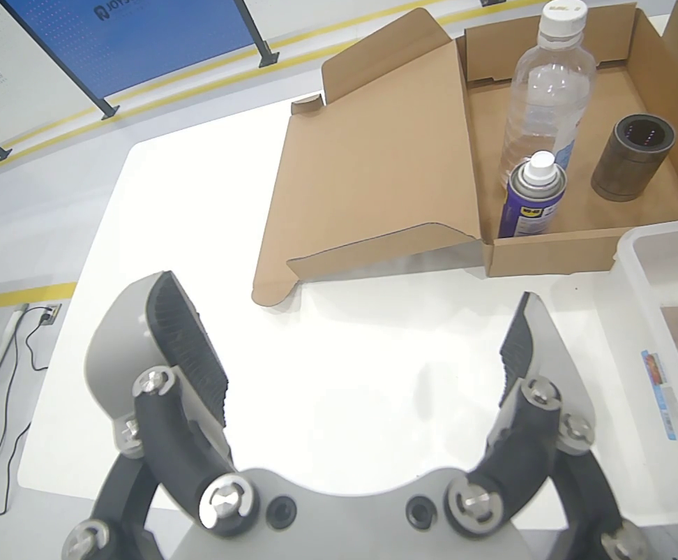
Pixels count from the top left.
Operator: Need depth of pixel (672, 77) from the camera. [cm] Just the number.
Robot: 30.8
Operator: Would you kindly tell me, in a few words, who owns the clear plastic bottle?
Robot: Can't tell from the photo
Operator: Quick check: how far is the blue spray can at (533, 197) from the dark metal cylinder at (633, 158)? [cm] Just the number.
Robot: 11.8
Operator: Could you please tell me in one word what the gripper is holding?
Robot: Nothing
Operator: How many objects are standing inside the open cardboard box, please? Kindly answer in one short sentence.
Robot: There are three objects standing in the box.
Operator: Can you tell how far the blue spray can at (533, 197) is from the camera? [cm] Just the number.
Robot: 25.9
